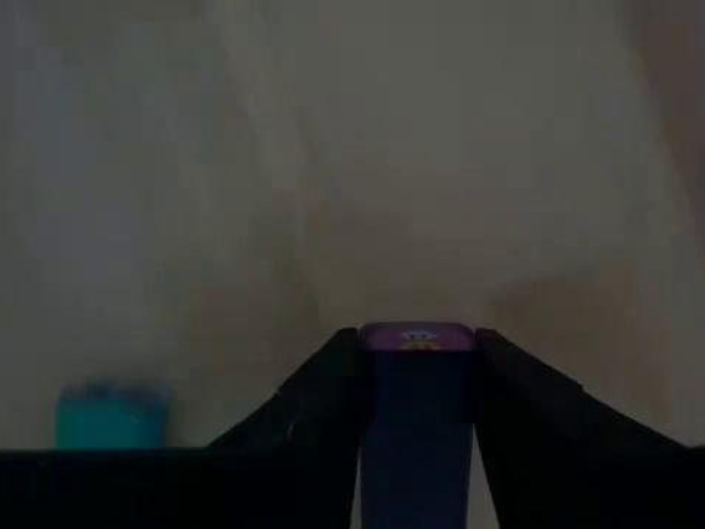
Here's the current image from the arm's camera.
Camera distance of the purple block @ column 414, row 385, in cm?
That's 8.8 centimeters.
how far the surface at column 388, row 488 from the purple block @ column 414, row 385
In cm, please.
My estimate is 2.2 centimeters.
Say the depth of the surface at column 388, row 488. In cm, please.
About 9.2 centimeters.
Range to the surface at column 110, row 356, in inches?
Its depth is about 5.4 inches.
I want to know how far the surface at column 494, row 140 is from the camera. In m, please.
Somewhere near 0.135 meters.
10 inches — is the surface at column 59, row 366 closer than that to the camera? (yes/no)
Yes
